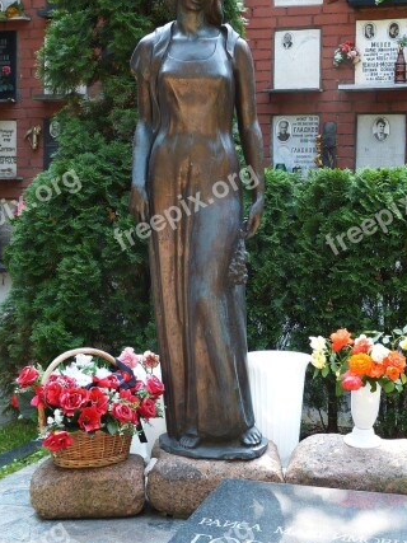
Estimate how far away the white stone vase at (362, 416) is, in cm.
383.2
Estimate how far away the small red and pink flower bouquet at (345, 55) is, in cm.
864.1
